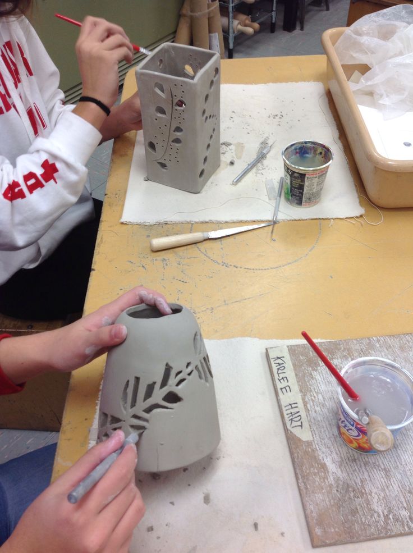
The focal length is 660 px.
The width across the rectangular clay lantern seen at (180, 114) works out to 12.0 cm.
Measured end to end, the red-handled paintbrush seen at (80, 24) is approximately 17.6 cm.
Comparing the metal carving tool seen at (199, 237) with the plastic cup of water seen at (305, 172) by longest dimension, the larger is the metal carving tool.
